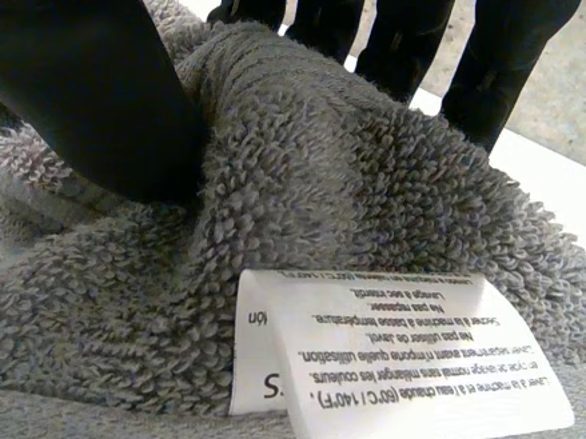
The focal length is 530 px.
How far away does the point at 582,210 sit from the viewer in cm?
44.7

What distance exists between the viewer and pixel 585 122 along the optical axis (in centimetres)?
62.8

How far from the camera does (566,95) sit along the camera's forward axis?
0.63m

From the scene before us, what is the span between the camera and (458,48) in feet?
2.12

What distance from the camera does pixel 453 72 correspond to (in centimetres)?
66.0
